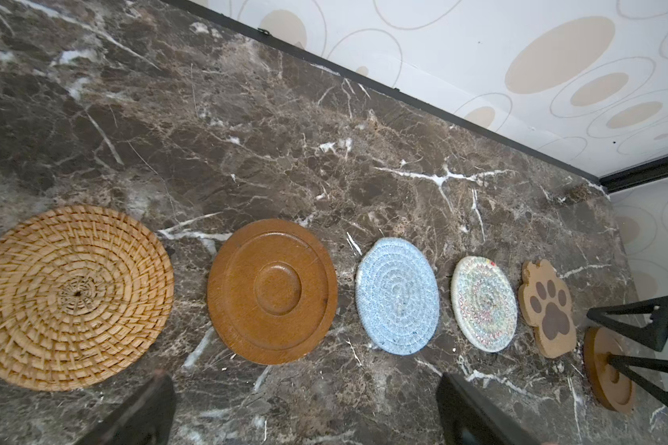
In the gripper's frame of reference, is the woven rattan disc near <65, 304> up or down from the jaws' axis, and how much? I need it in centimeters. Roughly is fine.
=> Move the gripper 2 cm down.
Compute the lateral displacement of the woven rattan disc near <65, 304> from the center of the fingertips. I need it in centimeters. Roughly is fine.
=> Around 15 cm to the left.
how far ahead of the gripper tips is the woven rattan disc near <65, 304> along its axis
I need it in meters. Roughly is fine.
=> Looks like 0.07 m.
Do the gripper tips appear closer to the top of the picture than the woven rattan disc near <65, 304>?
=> No.
